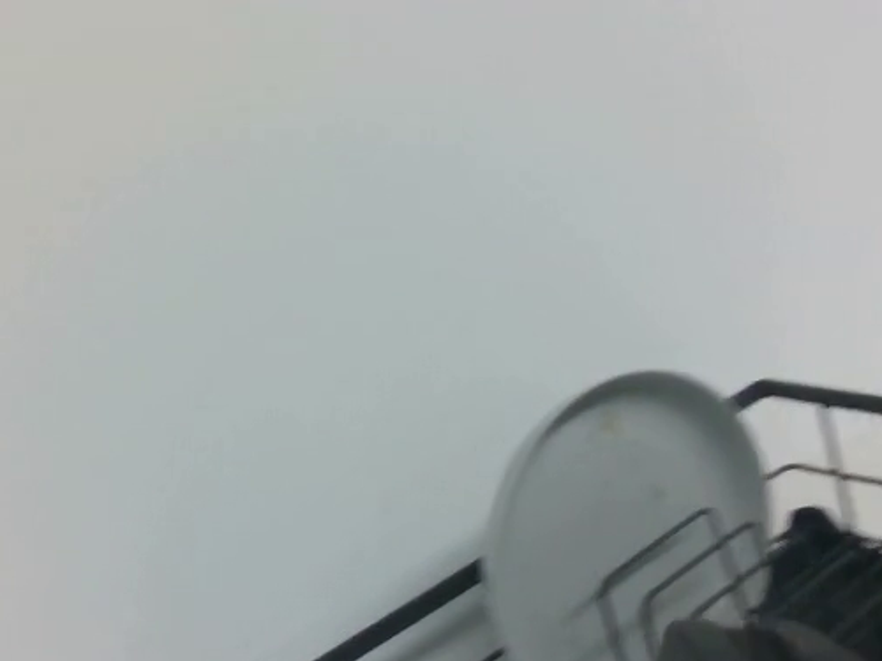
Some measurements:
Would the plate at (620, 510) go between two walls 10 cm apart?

no

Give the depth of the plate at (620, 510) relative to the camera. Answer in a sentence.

The z-distance from the camera to the plate at (620, 510) is 55.6 cm.

